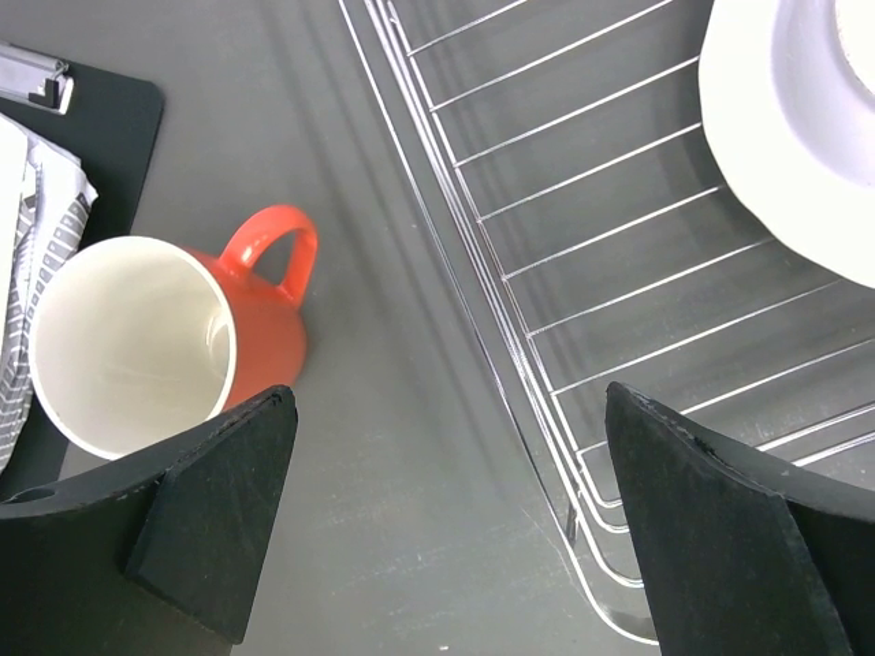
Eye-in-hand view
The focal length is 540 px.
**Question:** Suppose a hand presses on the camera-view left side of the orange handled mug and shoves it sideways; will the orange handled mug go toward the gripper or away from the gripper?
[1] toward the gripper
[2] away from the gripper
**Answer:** [1] toward the gripper

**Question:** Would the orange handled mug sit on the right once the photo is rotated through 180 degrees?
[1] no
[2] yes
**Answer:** [2] yes

